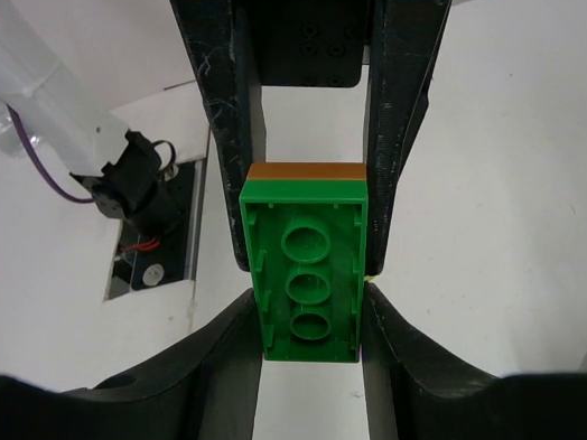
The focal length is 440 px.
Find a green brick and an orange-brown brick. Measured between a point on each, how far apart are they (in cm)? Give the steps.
Green brick: at (306, 281), depth ≈ 13.5 cm
Orange-brown brick: at (306, 170), depth ≈ 12.2 cm
Offset across the image ≈ 3.2 cm
Depth offset = 13.5 − 12.2 = 1.3 cm
Straight-line distance = √(offset across the image² + depth offset²) = √(3.2² + 1.3²) = 3.5 cm
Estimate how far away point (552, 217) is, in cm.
43.8
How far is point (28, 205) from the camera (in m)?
0.723
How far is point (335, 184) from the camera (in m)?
0.116
